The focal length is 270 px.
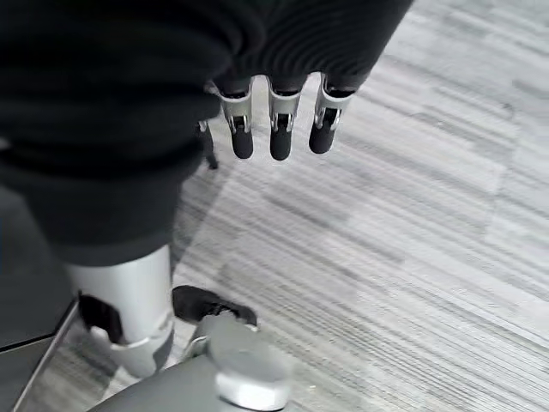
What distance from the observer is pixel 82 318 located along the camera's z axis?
0.08 metres

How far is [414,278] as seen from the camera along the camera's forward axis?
52.9 centimetres

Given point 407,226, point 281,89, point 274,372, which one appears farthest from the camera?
point 407,226

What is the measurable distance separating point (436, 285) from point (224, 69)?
23.68 inches

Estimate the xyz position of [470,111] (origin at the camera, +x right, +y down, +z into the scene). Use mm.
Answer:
(470, -241, 604)

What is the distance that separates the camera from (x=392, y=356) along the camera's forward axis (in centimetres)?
50.0

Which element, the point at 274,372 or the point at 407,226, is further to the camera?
the point at 407,226

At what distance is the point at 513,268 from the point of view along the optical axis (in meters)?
0.53

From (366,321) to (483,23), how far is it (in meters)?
0.77

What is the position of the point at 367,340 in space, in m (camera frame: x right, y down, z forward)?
(0.200, 0.229, 0.508)

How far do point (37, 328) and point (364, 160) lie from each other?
0.60m

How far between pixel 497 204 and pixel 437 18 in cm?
48.0

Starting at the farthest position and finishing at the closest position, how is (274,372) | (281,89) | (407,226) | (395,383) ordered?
(407,226) > (395,383) > (274,372) > (281,89)

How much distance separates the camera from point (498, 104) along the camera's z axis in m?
0.60

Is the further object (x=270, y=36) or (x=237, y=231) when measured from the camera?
(x=237, y=231)

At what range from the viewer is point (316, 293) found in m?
0.53

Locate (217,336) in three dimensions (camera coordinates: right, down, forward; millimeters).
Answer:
(-51, 137, 315)

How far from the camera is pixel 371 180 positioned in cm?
57.6

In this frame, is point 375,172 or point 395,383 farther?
point 375,172

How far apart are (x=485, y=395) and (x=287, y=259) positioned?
0.43 meters

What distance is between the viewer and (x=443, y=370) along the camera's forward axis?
19.41 inches

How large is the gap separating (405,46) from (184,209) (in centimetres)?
64.6

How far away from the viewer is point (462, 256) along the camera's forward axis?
535 millimetres
